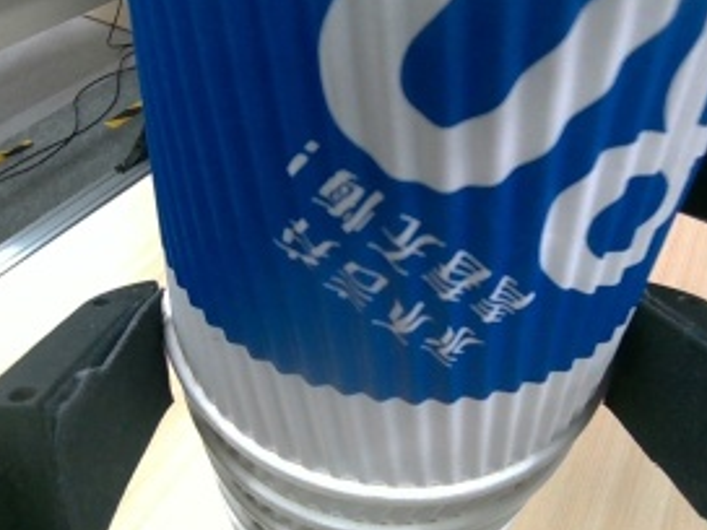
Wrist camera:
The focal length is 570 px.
Checking: how far is the point at [591, 14] from my camera right now? Use centimeters.
=> 3.9
What's the distance to the point at [113, 133] from the camera position? Use centimeters.
=> 167.4
What is the depth value of the point at [497, 196]? Use centimeters.
=> 4.6
If you measured from the camera, would the point at [552, 403] or the point at [149, 209] be closer?
=> point at [552, 403]
